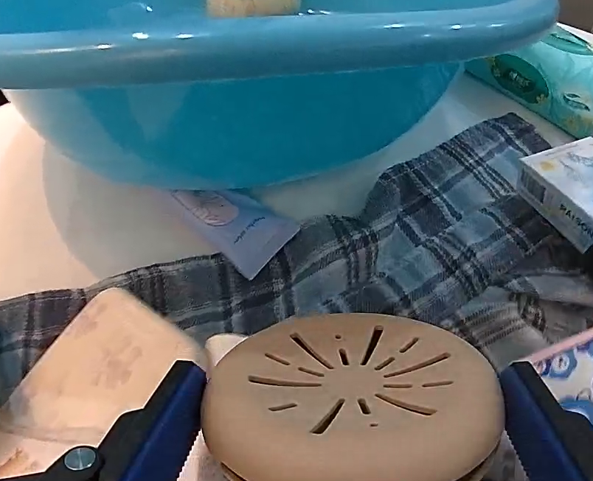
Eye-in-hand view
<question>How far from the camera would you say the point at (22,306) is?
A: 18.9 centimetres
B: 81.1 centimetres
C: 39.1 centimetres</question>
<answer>A</answer>
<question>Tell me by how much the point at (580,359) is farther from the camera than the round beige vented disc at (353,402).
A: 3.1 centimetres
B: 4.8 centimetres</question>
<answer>A</answer>
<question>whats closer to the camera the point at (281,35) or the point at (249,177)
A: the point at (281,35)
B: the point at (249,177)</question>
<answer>A</answer>
